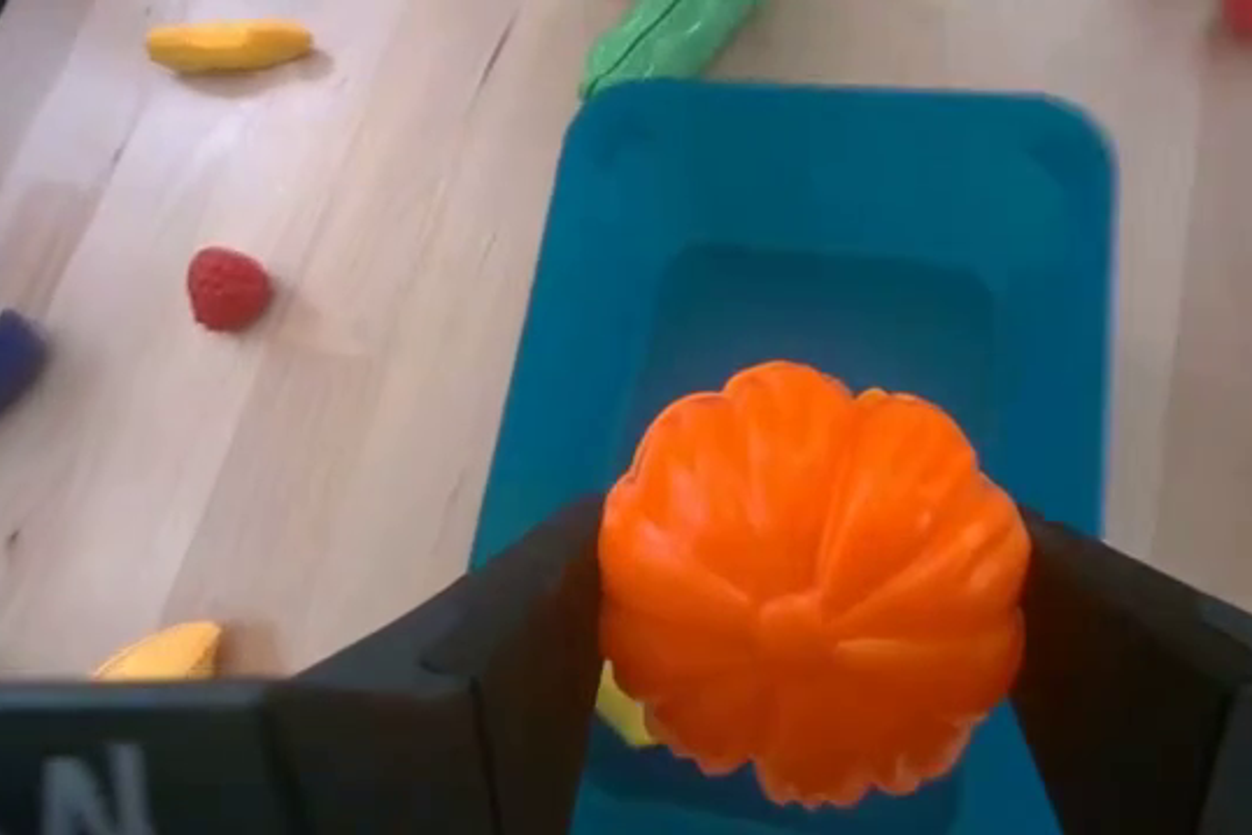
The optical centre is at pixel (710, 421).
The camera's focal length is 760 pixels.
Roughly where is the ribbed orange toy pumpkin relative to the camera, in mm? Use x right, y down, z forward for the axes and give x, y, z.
(12, 14, 84)
